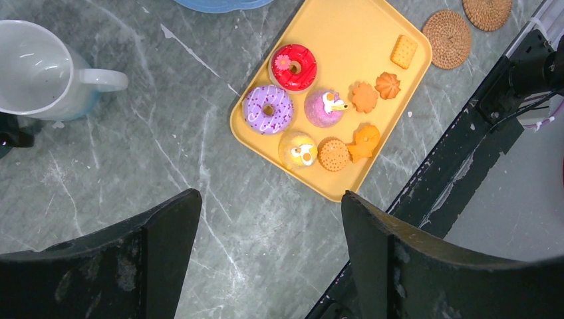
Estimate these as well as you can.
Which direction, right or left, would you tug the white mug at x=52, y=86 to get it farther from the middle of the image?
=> Left.
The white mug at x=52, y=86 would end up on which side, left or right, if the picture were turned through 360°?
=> Left.
